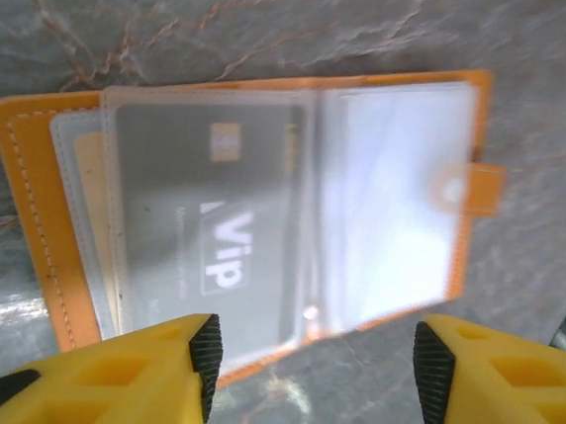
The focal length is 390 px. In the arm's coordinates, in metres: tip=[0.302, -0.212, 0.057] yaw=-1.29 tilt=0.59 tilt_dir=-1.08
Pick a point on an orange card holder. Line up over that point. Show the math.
Orange card holder: pixel (41, 217)
Spot straight below the gripper: (251, 264)
Gap right in the image ~ -0.051 m
Gap up in the image ~ 0.027 m
Image right, in the arm's axes = (cos(yaw), sin(yaw)) = (cos(-1.29), sin(-1.29)) = (0.277, -0.961)
Image up, in the arm's axes = (-sin(yaw), cos(yaw)) = (0.961, 0.277)
Move = gap right * image right + gap up * image up = -0.051 * (0.277, -0.961) + 0.027 * (0.961, 0.277) = (0.012, 0.056) m
Goal = tip + move = (0.302, -0.212) + (0.012, 0.056) = (0.314, -0.156) m
Distance to move = sqrt(0.012**2 + 0.056**2) = 0.057 m
Lined up to begin with (within 0.02 m)? 0.057 >= 0.02, so no
